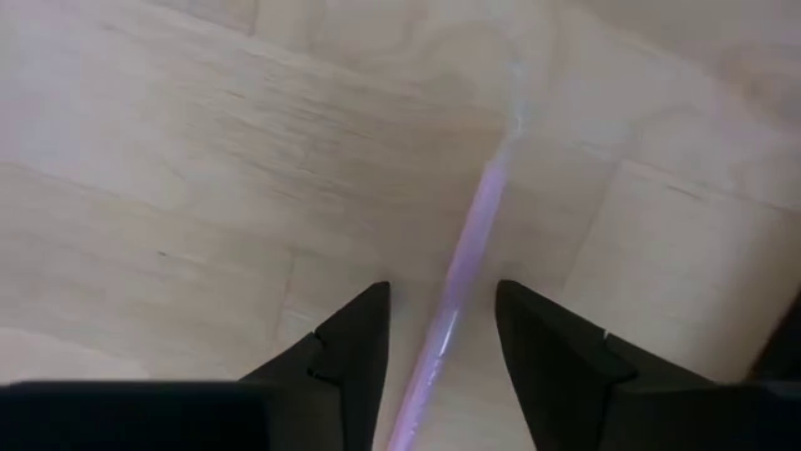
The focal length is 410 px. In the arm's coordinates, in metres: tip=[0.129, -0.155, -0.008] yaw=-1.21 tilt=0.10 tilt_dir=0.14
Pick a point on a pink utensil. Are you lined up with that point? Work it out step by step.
Pink utensil: pixel (471, 257)
Going straight down, the gripper lands at: (440, 294)
Gap right in the picture: about 0.008 m
Gap up in the picture: about 0.011 m
Picture right, in the arm's axes = (cos(yaw), sin(yaw)) = (cos(-1.21), sin(-1.21)) = (0.353, -0.936)
Picture up, in the arm's axes = (-sin(yaw), cos(yaw)) = (0.936, 0.353)
Move = gap right * picture right + gap up * picture up = 0.008 * (0.353, -0.936) + 0.011 * (0.936, 0.353) = (0.013, -0.004) m
New position = tip + move = (0.129, -0.155) + (0.013, -0.004) = (0.142, -0.159) m
Distance to move = sqrt(0.013^2 + (-0.004)^2) = 0.014 m
Lined up (within 0.02 m)? 0.014 < 0.02, so yes
